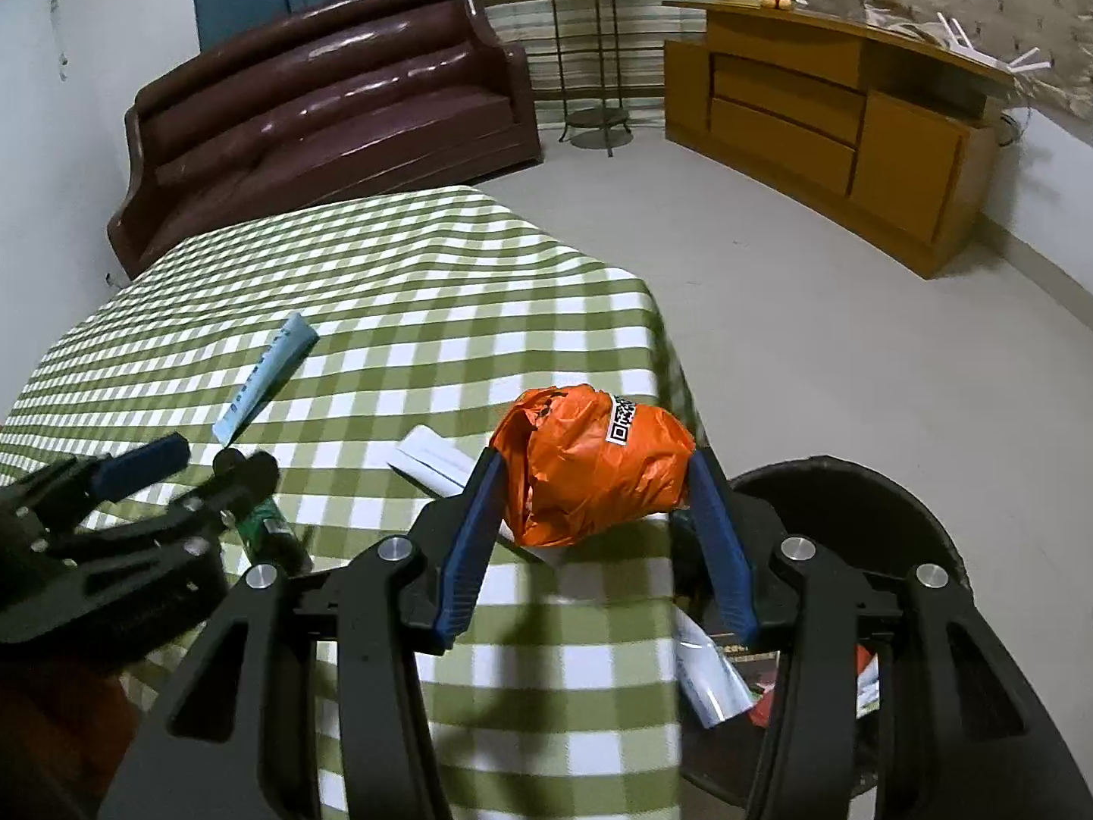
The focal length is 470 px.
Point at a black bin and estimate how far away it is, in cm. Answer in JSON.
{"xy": [925, 523], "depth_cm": 22.9}
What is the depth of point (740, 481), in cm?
26.8
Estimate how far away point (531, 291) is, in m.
0.249
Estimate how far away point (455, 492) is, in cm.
15.2
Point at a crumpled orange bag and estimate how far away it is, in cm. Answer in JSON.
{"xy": [594, 465], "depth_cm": 10.7}
